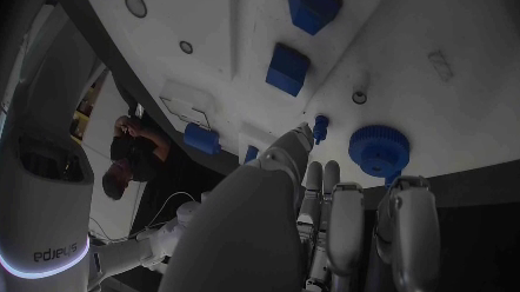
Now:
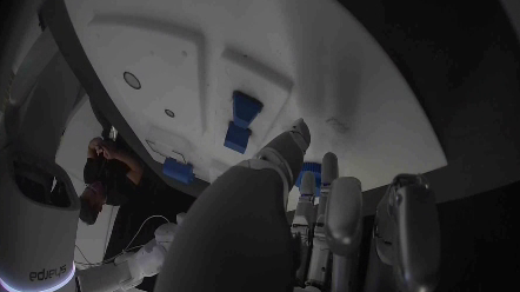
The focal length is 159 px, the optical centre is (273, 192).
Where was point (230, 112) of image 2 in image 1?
[280, 20]
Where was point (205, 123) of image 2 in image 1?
[236, 59]
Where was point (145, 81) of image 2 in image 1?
[152, 3]
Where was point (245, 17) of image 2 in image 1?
out of view
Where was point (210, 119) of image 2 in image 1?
[243, 51]
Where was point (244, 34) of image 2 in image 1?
out of view
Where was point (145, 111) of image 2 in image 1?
[156, 54]
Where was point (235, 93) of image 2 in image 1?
out of view
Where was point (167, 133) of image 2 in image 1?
[186, 87]
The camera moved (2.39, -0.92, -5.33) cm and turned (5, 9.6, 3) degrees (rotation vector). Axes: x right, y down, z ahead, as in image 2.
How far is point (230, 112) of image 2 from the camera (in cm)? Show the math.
Same point in image 1: (280, 20)
Lens distortion: too large to triangulate
Depth ≈ 12.1 cm
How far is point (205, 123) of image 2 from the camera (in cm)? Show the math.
Same point in image 1: (236, 59)
Lens distortion: too large to triangulate
Depth ≈ 15.4 cm
